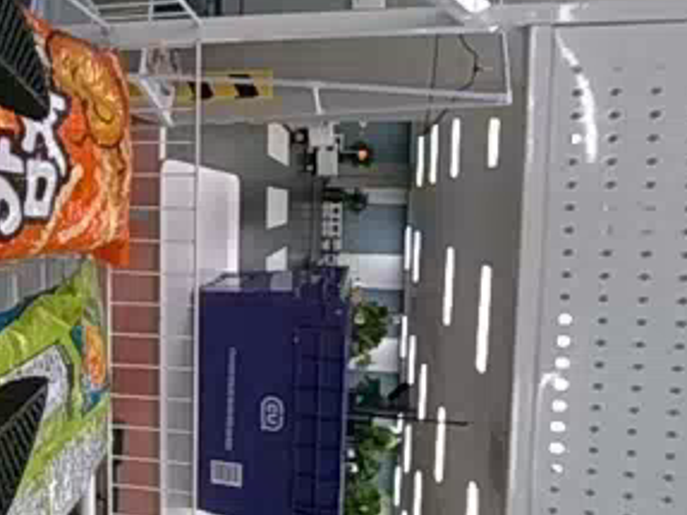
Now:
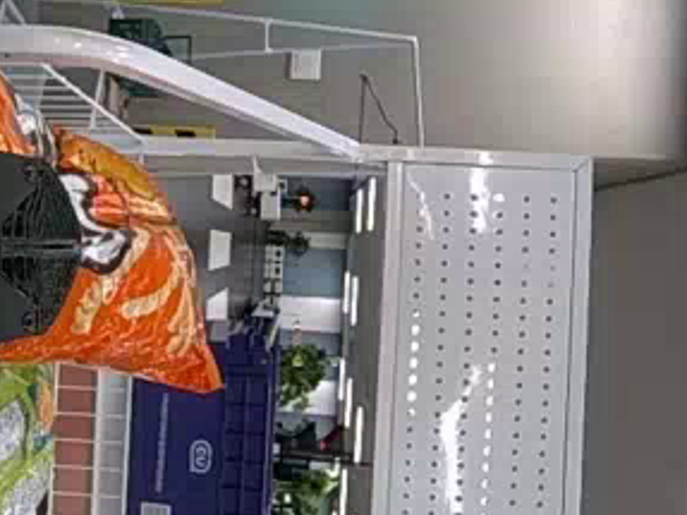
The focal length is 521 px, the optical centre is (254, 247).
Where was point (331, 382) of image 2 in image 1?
[393, 339]
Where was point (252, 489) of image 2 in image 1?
[329, 448]
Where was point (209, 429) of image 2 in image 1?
[280, 386]
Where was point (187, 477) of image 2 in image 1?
[259, 435]
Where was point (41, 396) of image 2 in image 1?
[89, 343]
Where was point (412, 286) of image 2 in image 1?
[565, 194]
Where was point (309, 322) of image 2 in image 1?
[370, 279]
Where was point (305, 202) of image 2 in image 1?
[362, 156]
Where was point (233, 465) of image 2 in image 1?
[308, 423]
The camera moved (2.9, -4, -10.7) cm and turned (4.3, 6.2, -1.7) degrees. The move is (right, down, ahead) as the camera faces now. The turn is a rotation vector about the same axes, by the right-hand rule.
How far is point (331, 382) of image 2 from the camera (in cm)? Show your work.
Match in image 1: (393, 339)
Lens distortion: small
Without the rotation = (393, 339) rotated by (-4.3, -6.2, 1.7) degrees = (332, 381)
Shift in x = 332 - 331 = 1 px, too small to triangulate
Estimated depth ≈ 738.1 cm
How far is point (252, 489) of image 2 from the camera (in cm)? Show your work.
Match in image 1: (329, 448)
Lens distortion: small
Without the rotation = (329, 448) rotated by (-4.3, -6.2, 1.7) degrees = (267, 494)
Shift in x = 267 - 252 = 15 px
Pixels from centre = 267 - 254 = 13 px
Depth = (focal length × move right - pixels from centre × move ahead) / shift = (521 × 2.9 - 13 × (-10.7)) / 15 = (1510.9 - (-139.1)) / 15 = 1650 / 15 = 110.0 cm
